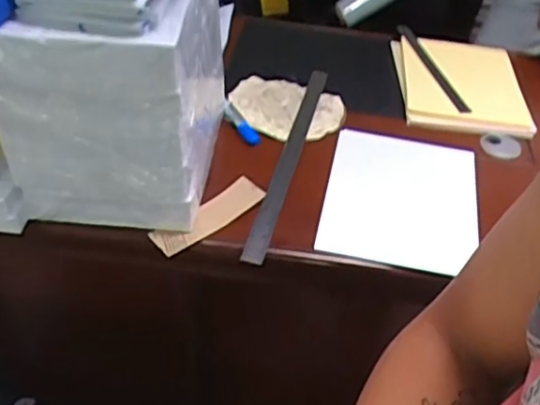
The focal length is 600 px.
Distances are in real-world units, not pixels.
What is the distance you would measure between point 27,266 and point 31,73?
1.149ft

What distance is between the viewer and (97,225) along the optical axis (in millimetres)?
798

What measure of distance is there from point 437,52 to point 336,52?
244 mm

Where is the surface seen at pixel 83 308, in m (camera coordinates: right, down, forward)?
(-0.295, 0.169, 0.974)

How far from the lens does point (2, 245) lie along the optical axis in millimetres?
816

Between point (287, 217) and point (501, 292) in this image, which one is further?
point (287, 217)

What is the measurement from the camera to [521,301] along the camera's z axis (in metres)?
0.326

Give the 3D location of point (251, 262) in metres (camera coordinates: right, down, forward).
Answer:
(-0.023, 0.075, 0.760)

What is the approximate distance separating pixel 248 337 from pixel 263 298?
0.416ft

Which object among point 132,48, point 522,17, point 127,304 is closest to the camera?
point 132,48

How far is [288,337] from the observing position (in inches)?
37.39

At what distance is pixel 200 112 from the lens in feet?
2.541

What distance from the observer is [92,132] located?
68.3 cm

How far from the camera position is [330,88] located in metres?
0.978

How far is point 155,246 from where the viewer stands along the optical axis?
789 millimetres

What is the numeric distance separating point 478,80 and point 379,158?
390mm

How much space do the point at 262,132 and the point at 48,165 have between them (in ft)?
1.083

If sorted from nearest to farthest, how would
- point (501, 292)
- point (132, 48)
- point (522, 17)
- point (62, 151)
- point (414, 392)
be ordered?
point (501, 292) < point (414, 392) < point (132, 48) < point (62, 151) < point (522, 17)

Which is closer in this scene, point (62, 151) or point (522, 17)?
point (62, 151)

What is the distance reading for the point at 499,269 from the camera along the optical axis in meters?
0.340

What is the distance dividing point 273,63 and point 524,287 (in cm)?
70.2

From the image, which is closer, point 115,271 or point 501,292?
point 501,292

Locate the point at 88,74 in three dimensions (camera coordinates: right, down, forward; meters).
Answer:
(-0.181, -0.128, 0.611)
